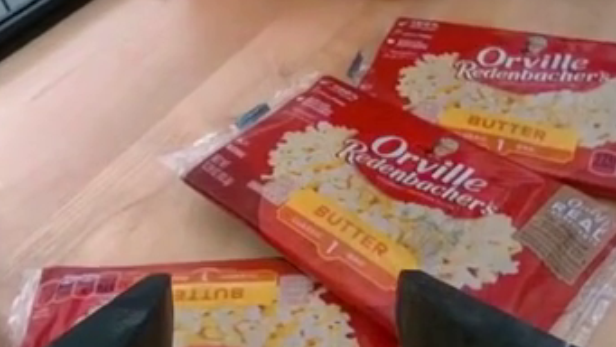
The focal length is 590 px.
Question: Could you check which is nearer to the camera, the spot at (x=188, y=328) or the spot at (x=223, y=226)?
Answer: The spot at (x=188, y=328)

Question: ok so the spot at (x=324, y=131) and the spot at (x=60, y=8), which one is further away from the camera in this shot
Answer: The spot at (x=60, y=8)

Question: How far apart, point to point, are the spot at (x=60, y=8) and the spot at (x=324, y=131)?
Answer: 27.9 cm

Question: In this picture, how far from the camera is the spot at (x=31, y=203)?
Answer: 30.1 cm

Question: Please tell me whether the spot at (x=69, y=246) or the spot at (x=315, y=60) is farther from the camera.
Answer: The spot at (x=315, y=60)

